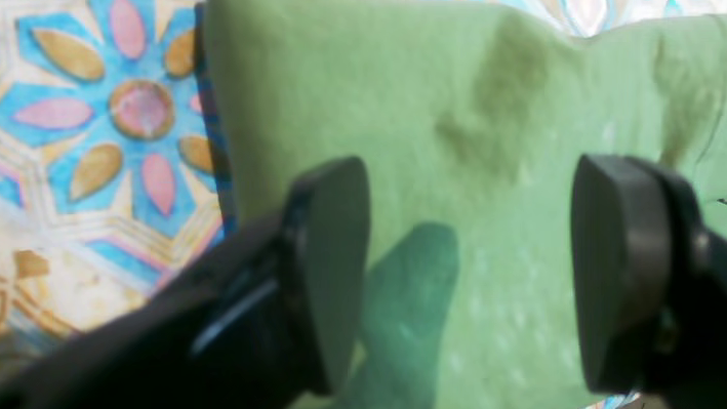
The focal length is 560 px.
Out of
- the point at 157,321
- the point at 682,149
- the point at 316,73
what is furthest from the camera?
the point at 682,149

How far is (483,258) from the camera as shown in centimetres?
18.7

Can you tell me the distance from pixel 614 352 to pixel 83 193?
15.3cm

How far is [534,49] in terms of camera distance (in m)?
0.187

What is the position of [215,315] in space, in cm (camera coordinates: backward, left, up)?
(-7.8, 1.8, -1.4)

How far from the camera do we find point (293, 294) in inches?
3.44

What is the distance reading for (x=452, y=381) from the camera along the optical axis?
0.185 meters

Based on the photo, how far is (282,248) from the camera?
0.088 meters

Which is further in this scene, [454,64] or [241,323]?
[454,64]

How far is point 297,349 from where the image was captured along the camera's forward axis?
9.3 cm

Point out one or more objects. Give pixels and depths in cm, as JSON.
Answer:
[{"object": "flat cloth", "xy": [458, 111], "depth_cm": 18.1}]

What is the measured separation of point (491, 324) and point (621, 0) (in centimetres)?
17.5

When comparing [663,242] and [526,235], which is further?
[526,235]

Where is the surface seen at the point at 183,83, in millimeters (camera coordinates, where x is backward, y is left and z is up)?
(-188, 53, 36)

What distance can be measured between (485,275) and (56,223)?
12.6cm

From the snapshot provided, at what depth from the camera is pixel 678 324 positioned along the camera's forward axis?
77 mm

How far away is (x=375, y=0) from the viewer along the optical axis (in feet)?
0.593
